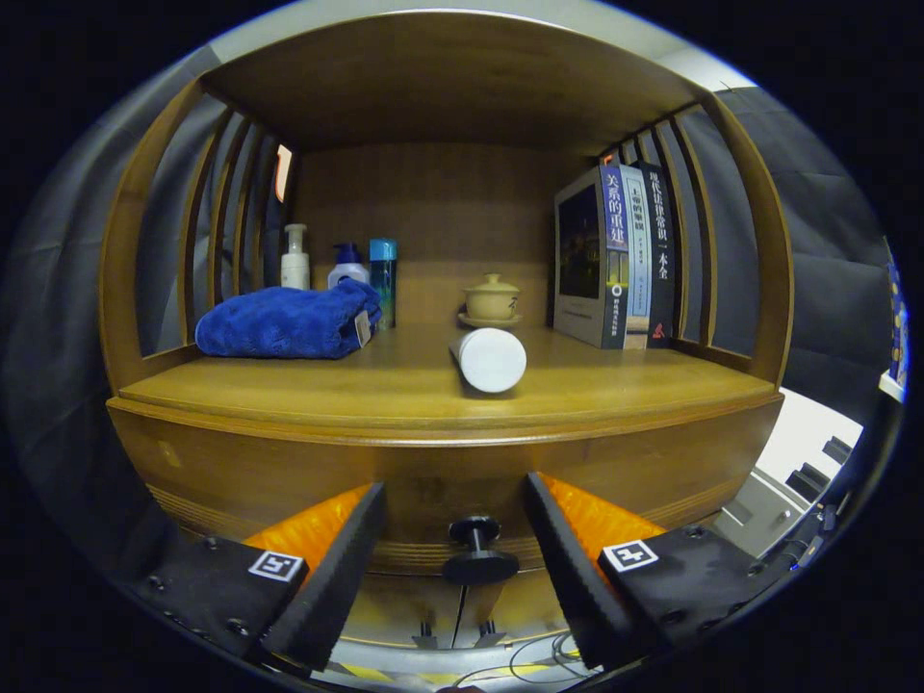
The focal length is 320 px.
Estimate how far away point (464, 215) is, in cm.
50.7
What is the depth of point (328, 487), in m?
0.15
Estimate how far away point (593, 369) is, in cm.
24.8
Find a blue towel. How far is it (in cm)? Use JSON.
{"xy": [287, 322], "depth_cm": 27.3}
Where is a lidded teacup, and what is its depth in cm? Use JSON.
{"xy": [491, 298], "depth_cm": 43.3}
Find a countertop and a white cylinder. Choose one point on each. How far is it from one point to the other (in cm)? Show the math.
Countertop: pixel (402, 390), depth: about 20.0 cm
White cylinder: pixel (491, 359), depth: about 18.2 cm
Difference in the image plane: about 5.9 cm
Depth difference = 20.0 - 18.2 = 1.8 cm
Distance = sqrt(difference in the image plane^2 + depth difference^2) = sqrt(5.9^2 + 1.8^2) = 6.2 cm
